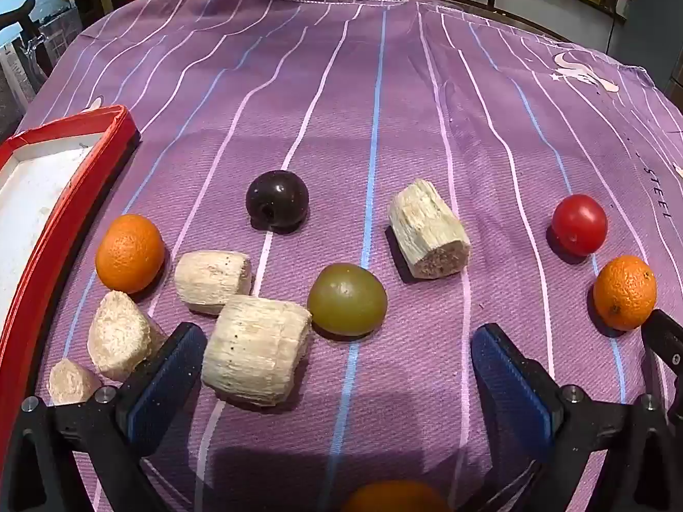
1. Poking the red tomato located at (579, 224) so it drifts toward the dark plum: left or right side, as the camera sees it?
right
2. If the image were mirrored left-to-right, which side would the red tomato located at (579, 224) be on relative to the green fruit located at (346, 299), right or left?
left
